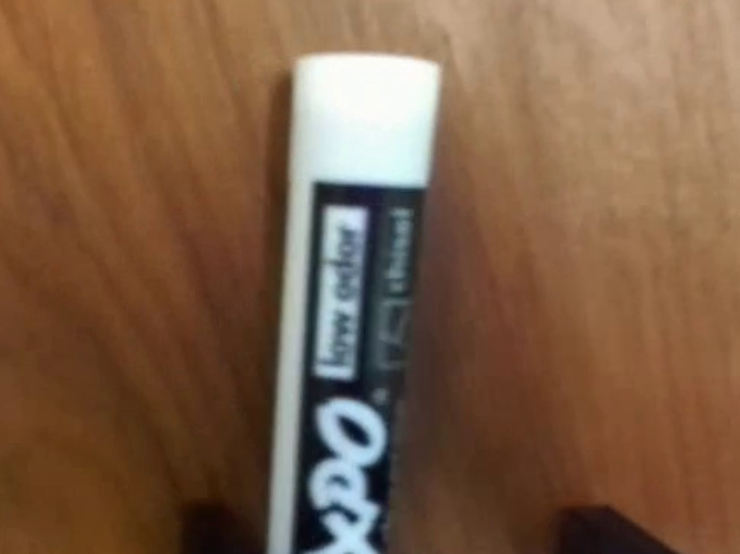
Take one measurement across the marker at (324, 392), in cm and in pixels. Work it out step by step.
Actual size ≈ 1.7 cm
Edge pixels: (274, 390), (401, 397)
Apparent size = √((401 − 274)² + (397 − 390)²) = 127 px
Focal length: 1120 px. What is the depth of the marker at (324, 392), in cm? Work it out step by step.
Depth = focal length × actual size ÷ apparent size = 1120 × 1.7 ÷ 127 = 15.0 cm
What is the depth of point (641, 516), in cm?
16.9
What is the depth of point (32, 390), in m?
0.17
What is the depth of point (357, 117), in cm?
14.3
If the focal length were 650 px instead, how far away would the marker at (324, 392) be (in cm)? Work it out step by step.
Depth = focal length × actual size ÷ apparent size = 650 × 1.7 ÷ 127 = 8.7 cm
